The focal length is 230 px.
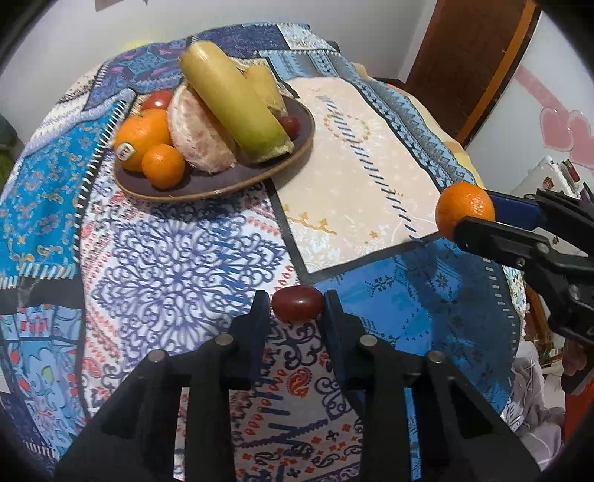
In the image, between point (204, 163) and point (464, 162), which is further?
point (464, 162)

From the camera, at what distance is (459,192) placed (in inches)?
3.74

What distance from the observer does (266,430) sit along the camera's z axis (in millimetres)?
88

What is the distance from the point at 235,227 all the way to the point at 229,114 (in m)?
0.078

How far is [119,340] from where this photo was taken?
101 mm

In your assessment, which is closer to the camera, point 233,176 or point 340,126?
point 233,176

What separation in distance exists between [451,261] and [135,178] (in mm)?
271

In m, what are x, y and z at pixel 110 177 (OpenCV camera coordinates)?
(-0.170, -0.056, 0.150)

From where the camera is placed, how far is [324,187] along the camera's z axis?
174mm

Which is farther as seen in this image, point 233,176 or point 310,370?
point 233,176

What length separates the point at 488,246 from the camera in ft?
0.258

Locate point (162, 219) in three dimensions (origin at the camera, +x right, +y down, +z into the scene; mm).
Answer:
(-98, -14, 144)

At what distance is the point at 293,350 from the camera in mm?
115

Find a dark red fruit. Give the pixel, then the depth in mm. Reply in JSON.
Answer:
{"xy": [297, 303], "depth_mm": 114}

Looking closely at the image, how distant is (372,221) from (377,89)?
246 mm

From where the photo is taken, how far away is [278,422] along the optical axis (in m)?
0.091

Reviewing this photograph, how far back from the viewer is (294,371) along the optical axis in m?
0.110

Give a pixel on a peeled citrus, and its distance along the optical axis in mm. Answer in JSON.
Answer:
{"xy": [201, 130], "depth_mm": 138}

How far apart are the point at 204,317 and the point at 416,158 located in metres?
0.250
